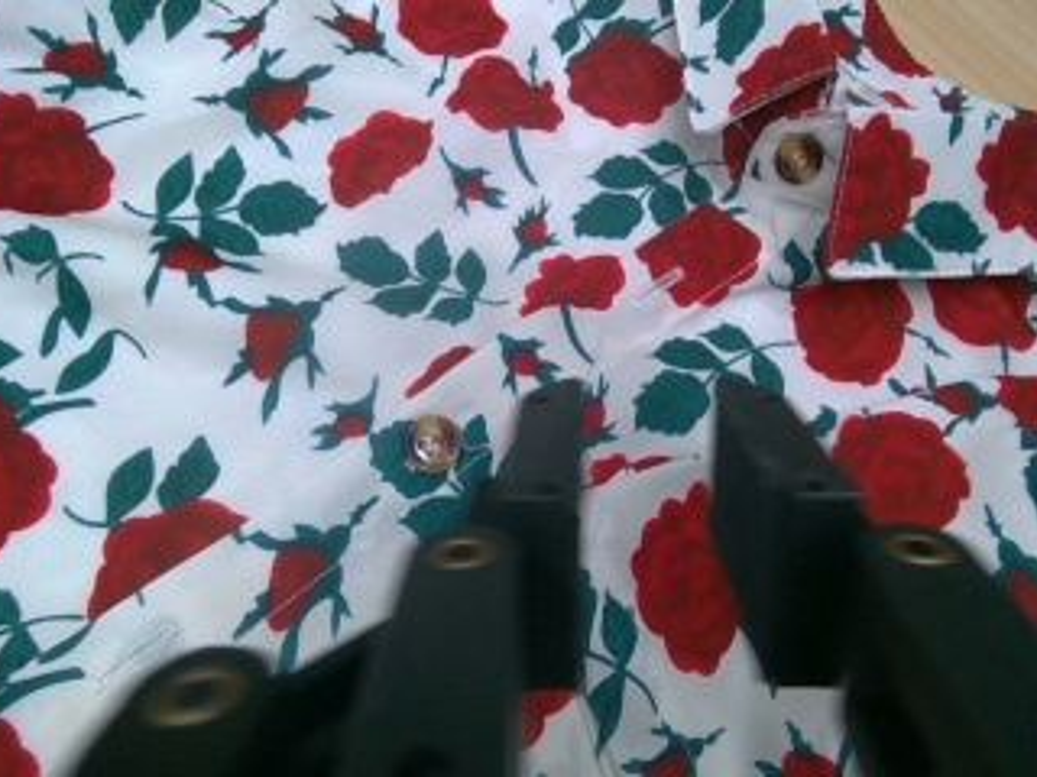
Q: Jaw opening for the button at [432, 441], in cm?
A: 1.2cm
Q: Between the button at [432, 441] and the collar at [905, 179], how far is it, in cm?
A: 13.3cm
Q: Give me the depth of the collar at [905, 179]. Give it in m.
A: 0.177m
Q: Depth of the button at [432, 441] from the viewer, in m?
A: 0.161m
